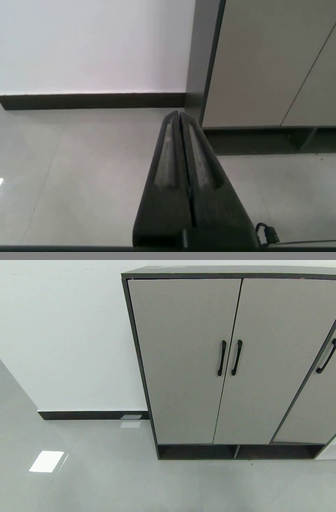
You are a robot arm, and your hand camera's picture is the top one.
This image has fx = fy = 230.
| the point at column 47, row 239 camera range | 0.527 metres |
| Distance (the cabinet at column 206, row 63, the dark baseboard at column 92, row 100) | 0.485 metres |
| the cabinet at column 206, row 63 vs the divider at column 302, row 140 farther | The divider |
